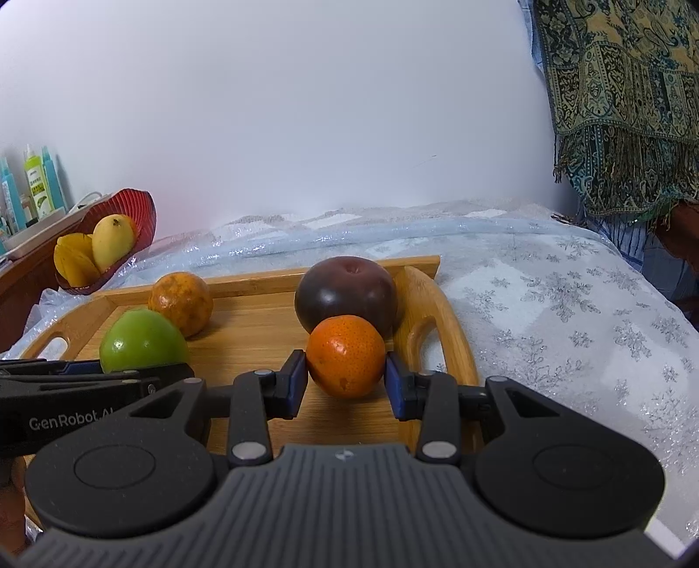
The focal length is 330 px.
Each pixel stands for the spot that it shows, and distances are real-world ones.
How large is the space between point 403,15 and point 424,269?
46.1 cm

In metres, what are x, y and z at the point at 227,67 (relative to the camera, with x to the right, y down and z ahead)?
(-0.216, -0.385, 0.473)

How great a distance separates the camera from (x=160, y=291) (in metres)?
0.218

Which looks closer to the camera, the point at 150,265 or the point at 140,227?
the point at 150,265

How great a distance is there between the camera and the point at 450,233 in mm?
367

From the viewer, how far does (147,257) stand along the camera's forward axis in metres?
0.403

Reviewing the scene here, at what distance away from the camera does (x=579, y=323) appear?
197mm

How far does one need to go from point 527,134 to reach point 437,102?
17.8 cm

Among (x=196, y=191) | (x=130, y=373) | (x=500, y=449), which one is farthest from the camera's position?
(x=196, y=191)

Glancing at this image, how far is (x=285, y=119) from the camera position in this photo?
522 millimetres

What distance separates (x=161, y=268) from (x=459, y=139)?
51.3cm

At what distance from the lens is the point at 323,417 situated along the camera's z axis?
6.31 inches

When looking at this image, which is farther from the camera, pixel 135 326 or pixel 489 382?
pixel 135 326

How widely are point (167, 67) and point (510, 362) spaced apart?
28.15 inches

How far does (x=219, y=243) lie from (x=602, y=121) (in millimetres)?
570

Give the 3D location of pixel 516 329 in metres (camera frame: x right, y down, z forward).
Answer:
(0.120, 0.036, 0.206)

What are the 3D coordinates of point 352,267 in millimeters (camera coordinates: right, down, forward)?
(4, -7, 200)

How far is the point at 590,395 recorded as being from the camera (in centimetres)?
14.1

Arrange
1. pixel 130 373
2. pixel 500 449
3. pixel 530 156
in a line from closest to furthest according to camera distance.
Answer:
pixel 500 449 < pixel 130 373 < pixel 530 156

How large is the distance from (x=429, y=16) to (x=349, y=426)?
1.930 feet

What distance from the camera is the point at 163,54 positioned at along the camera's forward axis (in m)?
0.454

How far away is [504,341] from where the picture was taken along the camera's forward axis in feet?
0.648

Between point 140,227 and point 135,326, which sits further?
point 140,227
